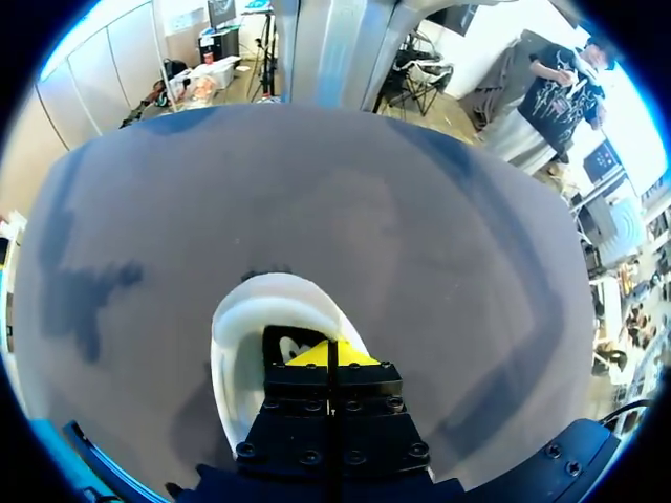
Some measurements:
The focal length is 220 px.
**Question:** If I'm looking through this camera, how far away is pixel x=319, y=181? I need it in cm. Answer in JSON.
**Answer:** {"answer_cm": 23.5}

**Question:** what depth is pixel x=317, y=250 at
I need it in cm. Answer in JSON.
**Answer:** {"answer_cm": 20.7}

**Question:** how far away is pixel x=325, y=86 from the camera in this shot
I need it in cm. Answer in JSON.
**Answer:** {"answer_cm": 47.8}

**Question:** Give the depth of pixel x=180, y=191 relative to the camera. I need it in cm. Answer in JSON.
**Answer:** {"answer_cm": 20.6}

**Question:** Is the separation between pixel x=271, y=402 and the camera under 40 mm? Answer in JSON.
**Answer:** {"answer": false}

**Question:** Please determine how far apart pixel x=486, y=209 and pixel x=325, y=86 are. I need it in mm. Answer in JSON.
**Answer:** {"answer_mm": 514}

